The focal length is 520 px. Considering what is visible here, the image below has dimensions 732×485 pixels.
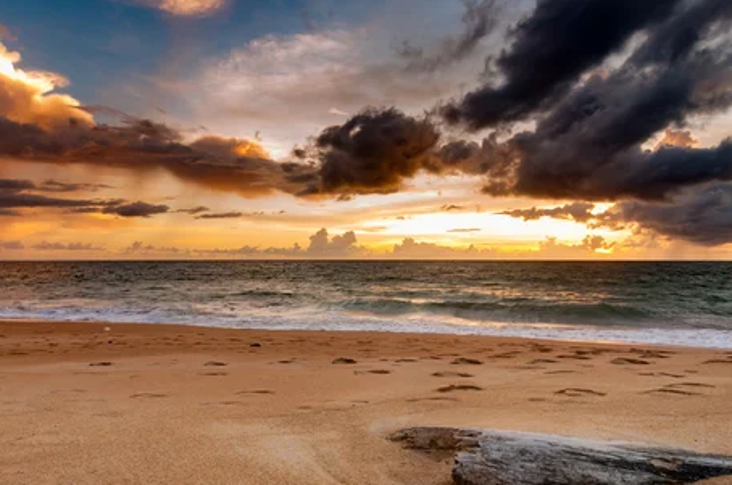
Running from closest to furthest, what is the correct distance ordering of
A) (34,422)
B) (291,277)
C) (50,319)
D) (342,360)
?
(34,422), (342,360), (50,319), (291,277)

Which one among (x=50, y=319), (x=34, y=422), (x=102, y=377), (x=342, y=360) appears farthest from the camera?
(x=50, y=319)

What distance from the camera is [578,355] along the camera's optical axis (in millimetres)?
9471

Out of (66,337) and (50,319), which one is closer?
(66,337)

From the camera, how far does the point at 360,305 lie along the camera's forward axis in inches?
999

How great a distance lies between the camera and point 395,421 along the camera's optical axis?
4155 mm

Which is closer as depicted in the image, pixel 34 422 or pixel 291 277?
pixel 34 422

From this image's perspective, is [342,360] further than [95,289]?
No

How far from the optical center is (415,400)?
5104 millimetres

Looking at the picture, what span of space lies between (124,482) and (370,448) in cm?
148

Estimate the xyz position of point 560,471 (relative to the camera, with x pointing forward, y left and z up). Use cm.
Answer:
(268, -103, -122)

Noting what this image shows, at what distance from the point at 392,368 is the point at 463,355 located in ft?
8.33

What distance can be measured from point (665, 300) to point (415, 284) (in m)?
23.5

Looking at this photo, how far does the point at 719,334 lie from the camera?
605 inches

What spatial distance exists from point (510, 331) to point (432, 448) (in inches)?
546

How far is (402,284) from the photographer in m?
48.3

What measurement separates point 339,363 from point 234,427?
4373mm

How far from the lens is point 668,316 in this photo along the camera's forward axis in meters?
20.6

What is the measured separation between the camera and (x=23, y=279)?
58100mm

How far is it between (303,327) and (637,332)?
10.6m

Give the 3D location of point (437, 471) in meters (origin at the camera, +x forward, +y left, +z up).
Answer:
(2.93, -0.42, -1.33)

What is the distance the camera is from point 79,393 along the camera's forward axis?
17.7 ft

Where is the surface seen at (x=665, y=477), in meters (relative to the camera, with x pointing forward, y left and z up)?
(2.69, -1.60, -1.26)
